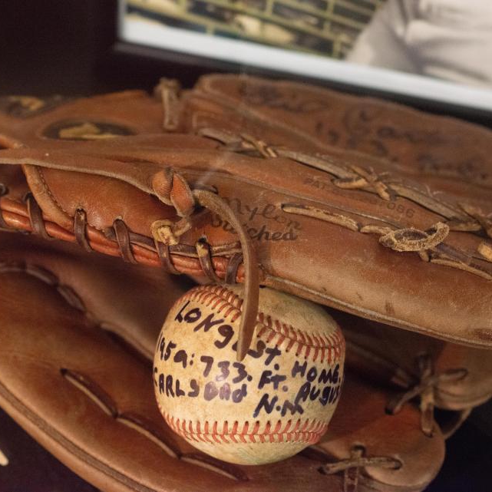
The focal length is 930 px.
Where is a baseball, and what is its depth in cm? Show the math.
Pixel: (249, 386)
Edges: (154, 361), (340, 387)
Span in the image = √((340 − 154)² + (387 − 361)²) = 188 px
Physical span ≈ 7.3 cm
Depth = focal length × physical span / span in the image = 930 × 7.3 / 188 = 36.1 cm
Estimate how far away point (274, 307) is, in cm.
36.6
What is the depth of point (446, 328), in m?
0.348
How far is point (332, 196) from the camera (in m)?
0.380
